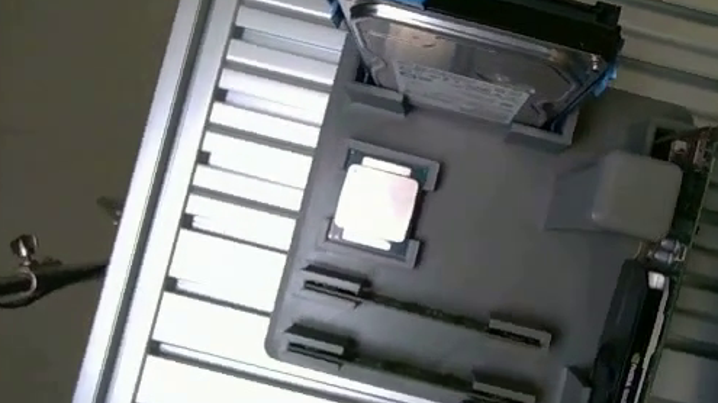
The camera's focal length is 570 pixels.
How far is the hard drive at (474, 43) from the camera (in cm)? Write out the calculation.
True size ≈ 10.8 cm
Edges: (331, 0), (606, 83)
Size in pixels = √((606 - 331)² + (83 - 0)²) = 287 px
Depth = focal length · true size / size in pixels = 570 · 10.8 / 287 = 21.4 cm
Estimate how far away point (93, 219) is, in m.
1.23
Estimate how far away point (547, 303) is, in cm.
33.9
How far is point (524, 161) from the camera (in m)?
0.34
